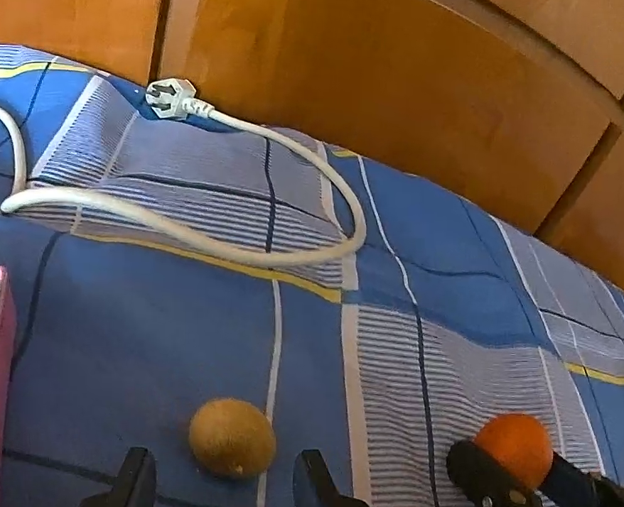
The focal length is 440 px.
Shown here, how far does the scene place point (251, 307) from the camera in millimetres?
175

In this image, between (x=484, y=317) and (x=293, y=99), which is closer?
(x=484, y=317)

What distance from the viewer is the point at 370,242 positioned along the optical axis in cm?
25.2

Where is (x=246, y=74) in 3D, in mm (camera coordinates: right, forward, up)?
(-42, 305, 135)

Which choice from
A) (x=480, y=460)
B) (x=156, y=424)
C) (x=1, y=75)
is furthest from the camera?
(x=1, y=75)

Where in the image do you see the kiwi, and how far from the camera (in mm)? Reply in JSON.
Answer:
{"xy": [232, 438], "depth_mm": 123}

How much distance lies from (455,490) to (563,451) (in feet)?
0.287

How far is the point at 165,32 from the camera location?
278 millimetres

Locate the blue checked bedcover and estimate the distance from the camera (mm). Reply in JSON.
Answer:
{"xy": [155, 311], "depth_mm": 155}

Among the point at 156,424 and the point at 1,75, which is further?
the point at 1,75

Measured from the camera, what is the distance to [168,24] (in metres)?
0.274

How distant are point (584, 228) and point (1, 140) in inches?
20.74

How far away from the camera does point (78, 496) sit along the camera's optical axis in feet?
0.332

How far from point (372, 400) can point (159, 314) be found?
3.67 inches

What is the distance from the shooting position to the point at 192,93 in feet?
0.966

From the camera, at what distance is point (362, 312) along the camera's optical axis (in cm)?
20.5

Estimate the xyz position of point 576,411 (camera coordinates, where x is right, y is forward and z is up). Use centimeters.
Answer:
(16.4, 21.7, -8.2)

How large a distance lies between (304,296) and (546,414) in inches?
5.99

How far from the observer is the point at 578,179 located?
1.244ft
